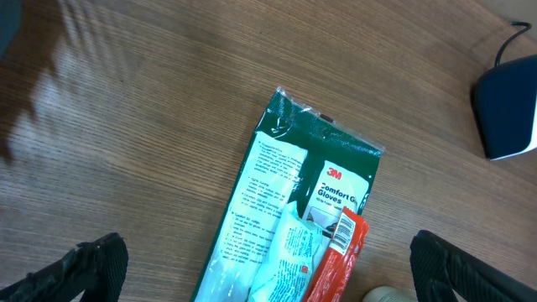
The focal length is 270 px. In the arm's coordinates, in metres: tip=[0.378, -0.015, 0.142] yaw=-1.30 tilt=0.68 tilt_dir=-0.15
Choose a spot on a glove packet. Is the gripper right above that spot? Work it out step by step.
Glove packet: at (336, 186)
Where the gripper would land: (212, 215)
Gap right in the picture ≈ 0.115 m
Gap up in the picture ≈ 0.027 m
Picture right, in the arm's axes = (cos(yaw), sin(yaw)) = (cos(-1.30), sin(-1.30)) = (0.267, -0.964)
Picture up, in the arm's axes = (-sin(yaw), cos(yaw)) = (0.964, 0.267)
Move = gap right × picture right + gap up × picture up = 0.115 × (0.267, -0.964) + 0.027 × (0.964, 0.267) = (0.057, -0.104) m
New position = tip + move = (0.378, -0.015) + (0.057, -0.104) = (0.435, -0.119) m
Distance to move = √(0.057² + (-0.104)²) = 0.119 m
Lined up (within 0.02 m)? 0.119 ≥ 0.02, so no
